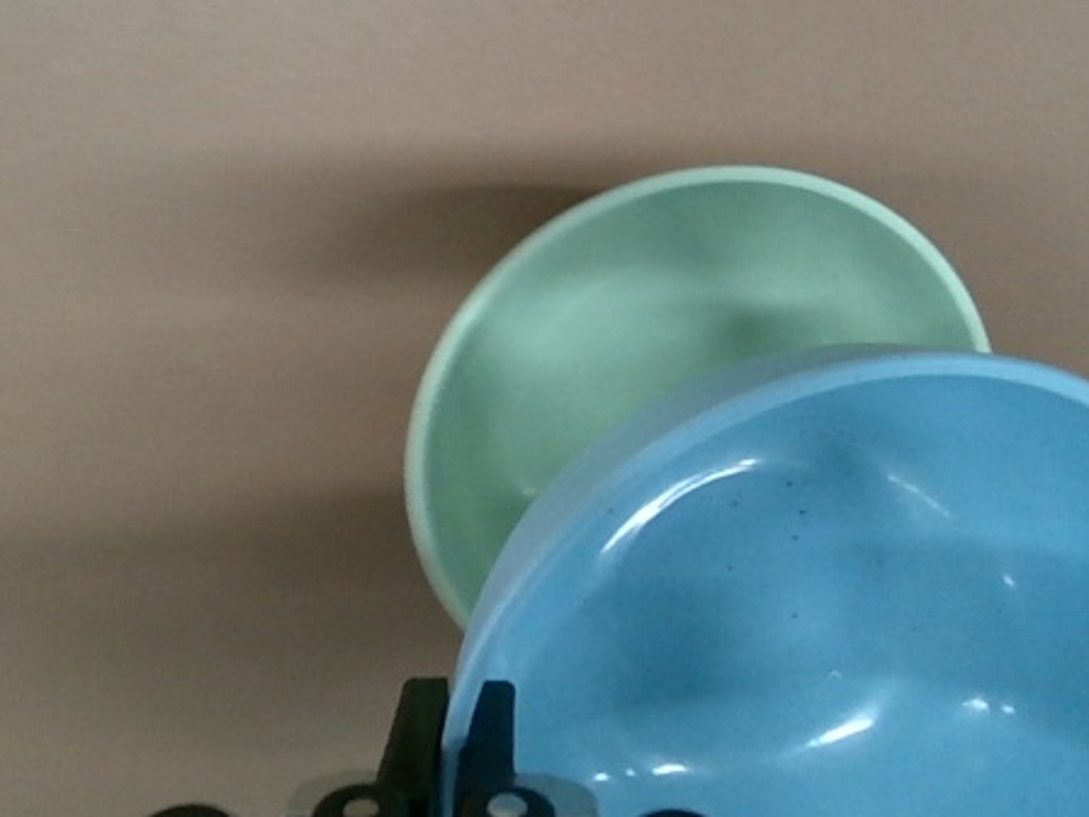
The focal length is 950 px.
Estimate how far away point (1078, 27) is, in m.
0.243
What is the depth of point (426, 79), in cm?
23.2
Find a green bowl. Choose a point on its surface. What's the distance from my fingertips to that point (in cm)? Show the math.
Where the fingertips would meet: at (456, 738), depth ≈ 16.4 cm
Green bowl: at (689, 273), depth ≈ 23.5 cm
Ahead = object depth − fingertip depth = 23.5 − 16.4 = 7.1 cm
Right of the fingertips ≈ 5.4 cm
Down from the fingertips ≈ -8.9 cm
Total distance = √(ahead² + right² + down²) = √(7.1² + 5.4² + (-8.9)²) = 12.6 cm
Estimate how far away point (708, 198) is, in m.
0.219
